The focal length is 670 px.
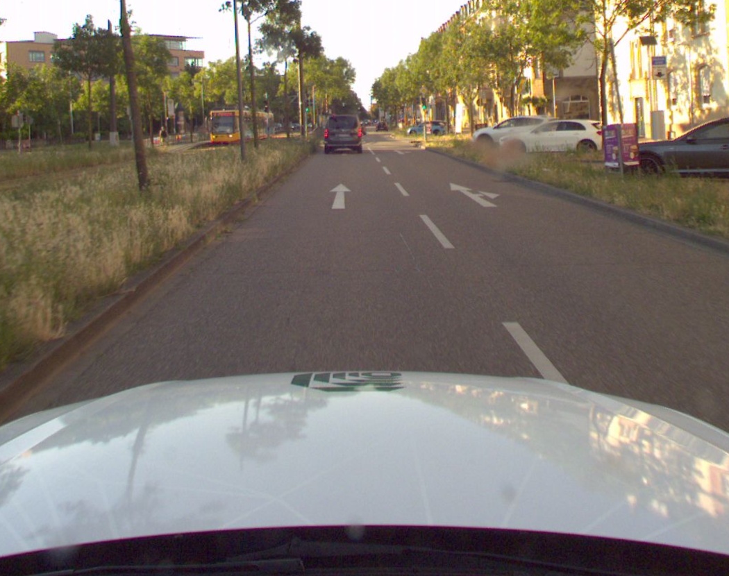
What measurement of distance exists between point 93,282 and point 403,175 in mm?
13737

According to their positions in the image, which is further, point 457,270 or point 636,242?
point 636,242

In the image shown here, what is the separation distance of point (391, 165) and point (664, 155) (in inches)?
406

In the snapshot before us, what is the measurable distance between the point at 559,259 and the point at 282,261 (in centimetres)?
300

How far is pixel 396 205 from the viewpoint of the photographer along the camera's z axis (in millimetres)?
12225

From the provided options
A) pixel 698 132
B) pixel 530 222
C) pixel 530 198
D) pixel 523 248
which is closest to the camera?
pixel 523 248

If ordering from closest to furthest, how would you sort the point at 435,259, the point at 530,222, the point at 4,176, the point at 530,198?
the point at 435,259 < the point at 530,222 < the point at 530,198 < the point at 4,176

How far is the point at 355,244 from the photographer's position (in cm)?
845

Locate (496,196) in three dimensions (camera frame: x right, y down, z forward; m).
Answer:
(2.62, -1.79, 13.46)

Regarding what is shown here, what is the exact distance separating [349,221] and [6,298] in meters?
5.94

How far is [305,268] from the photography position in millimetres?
7207

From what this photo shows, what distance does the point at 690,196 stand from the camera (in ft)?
31.5

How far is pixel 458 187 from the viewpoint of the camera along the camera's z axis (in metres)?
15.5

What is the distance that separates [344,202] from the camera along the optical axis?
12713 millimetres

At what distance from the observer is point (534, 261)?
24.4ft

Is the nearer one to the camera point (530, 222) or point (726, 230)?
point (726, 230)

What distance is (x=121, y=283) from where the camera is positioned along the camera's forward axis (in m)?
5.71

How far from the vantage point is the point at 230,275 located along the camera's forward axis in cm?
686

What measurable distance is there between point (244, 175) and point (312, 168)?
27.0ft

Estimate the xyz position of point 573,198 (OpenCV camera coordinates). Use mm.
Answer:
(3961, -1682, 12963)

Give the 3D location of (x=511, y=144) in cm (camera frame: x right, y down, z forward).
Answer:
(596, -568, 2707)

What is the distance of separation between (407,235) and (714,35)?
1138 inches

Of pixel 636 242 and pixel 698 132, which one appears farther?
pixel 698 132
